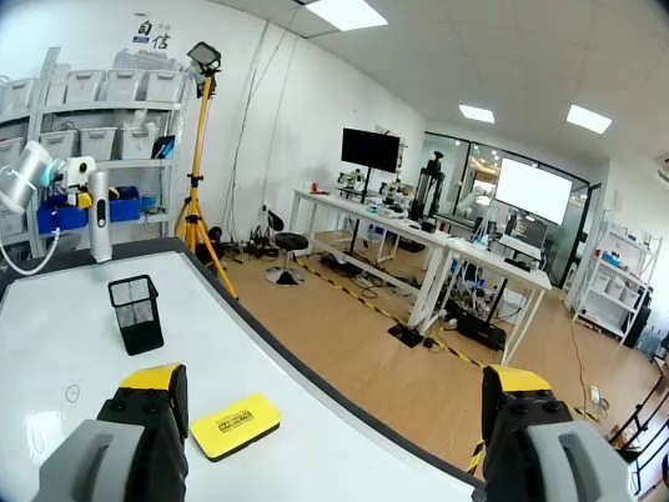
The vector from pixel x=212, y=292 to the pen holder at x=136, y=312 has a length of 24 cm.
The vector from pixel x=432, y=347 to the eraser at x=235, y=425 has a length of 178 cm.
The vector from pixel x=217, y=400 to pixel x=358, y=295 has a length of 208 cm.
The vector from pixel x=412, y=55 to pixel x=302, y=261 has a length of 287 cm.
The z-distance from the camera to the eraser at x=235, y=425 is 24 cm.
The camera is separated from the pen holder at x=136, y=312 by 30 cm.
